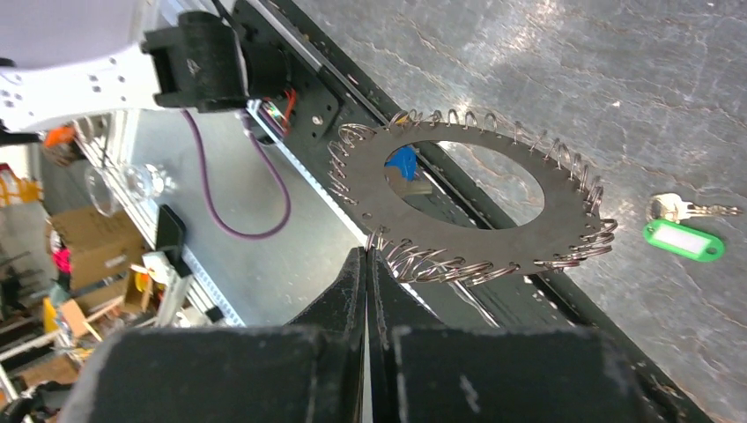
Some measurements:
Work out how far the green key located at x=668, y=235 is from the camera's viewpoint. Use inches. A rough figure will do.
11 in
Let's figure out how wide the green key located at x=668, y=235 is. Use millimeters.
22 mm
